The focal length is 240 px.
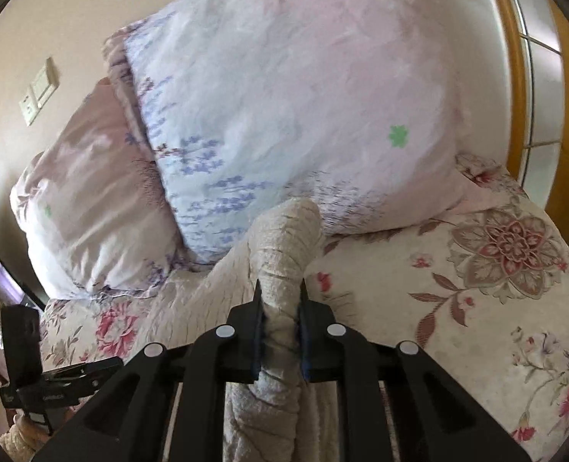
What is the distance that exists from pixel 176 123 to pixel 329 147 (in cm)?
17.5

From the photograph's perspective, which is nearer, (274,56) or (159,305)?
(274,56)

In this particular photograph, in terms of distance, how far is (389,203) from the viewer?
247 mm

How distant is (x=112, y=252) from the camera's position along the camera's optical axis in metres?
0.29

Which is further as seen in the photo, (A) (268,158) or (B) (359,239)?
(B) (359,239)

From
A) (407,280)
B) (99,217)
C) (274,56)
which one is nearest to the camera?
(274,56)

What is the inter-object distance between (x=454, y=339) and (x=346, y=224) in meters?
0.18

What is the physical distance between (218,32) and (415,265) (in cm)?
33.3

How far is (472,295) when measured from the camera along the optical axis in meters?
0.18

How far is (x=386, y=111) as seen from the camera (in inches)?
7.73

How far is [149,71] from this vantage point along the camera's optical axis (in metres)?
0.21

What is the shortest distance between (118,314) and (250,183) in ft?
1.01

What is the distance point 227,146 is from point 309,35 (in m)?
0.15

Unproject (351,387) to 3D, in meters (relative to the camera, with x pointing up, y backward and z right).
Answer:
(-0.043, -0.052, 0.018)

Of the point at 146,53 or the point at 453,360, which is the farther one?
the point at 146,53

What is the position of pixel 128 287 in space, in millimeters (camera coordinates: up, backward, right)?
(-95, -320, -257)

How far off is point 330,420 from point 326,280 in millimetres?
159

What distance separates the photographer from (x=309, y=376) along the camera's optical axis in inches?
2.57

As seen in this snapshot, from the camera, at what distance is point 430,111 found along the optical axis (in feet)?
0.63

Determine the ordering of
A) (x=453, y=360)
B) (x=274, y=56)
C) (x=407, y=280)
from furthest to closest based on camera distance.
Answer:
1. (x=407, y=280)
2. (x=274, y=56)
3. (x=453, y=360)

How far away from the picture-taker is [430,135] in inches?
8.00

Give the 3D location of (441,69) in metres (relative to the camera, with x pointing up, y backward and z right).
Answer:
(0.183, -0.176, 0.180)

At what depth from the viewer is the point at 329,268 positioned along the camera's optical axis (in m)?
0.28
